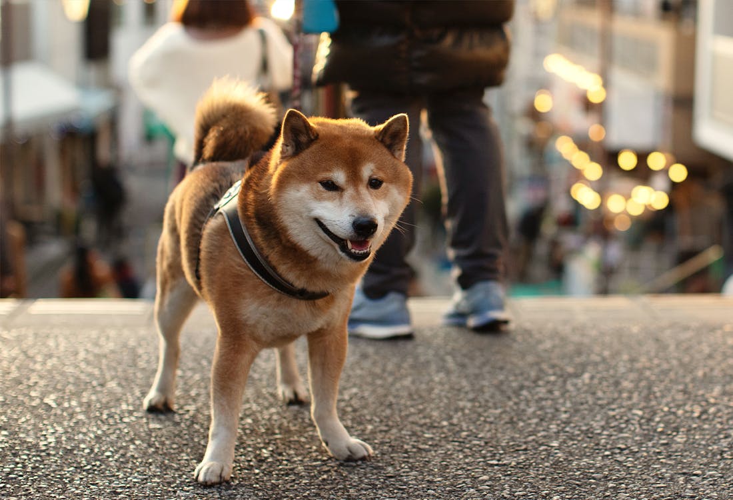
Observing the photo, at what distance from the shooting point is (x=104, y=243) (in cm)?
1931

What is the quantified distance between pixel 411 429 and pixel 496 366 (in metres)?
0.69

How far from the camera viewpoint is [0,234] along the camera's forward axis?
7.16 meters

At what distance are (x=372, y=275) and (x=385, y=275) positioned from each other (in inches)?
2.3

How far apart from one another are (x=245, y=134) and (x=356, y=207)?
77 cm

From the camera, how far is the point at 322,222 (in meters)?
2.28

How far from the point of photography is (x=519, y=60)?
3922cm

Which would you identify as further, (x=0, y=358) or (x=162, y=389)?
(x=0, y=358)

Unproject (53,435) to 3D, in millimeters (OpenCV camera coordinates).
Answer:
(-857, 507, 2648)

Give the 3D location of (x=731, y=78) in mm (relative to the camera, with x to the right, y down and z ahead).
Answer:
(5938, -2793, 15727)

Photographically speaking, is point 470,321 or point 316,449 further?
point 470,321

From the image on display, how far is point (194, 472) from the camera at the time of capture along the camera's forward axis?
7.79 feet

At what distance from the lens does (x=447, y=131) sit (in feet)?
12.5

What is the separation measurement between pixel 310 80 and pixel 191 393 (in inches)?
129

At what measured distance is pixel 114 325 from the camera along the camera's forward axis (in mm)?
3967

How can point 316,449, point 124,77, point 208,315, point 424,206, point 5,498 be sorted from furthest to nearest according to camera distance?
point 124,77 > point 424,206 > point 208,315 > point 316,449 > point 5,498

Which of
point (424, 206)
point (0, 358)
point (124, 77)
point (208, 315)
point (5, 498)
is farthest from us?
point (124, 77)

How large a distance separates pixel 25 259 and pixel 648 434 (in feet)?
49.0

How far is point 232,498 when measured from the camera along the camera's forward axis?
7.34ft

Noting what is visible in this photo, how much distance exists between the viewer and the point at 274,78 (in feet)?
15.6

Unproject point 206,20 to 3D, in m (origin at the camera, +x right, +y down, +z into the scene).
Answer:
(-0.77, -1.10, 4.64)

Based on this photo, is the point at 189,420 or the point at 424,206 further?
the point at 424,206

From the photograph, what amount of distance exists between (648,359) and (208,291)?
1.74m
